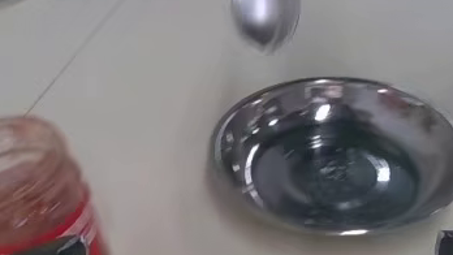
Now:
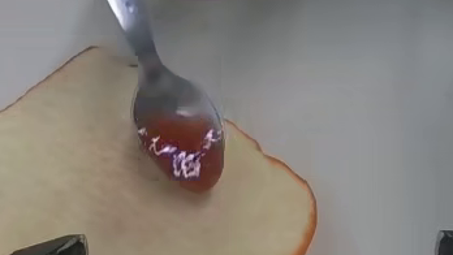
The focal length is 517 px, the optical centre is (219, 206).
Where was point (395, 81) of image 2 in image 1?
out of view
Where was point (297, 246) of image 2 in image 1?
out of view
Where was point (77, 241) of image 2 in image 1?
on the gripper
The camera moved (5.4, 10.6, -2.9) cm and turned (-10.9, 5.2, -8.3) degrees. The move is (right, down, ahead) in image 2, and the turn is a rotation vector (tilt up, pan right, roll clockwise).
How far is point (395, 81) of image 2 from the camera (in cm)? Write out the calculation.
In image 1: out of view, so can't triangulate
Depth ≈ 26.3 cm
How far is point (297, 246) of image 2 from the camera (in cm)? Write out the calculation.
In image 1: out of view, so can't triangulate
Depth ≈ 18.9 cm
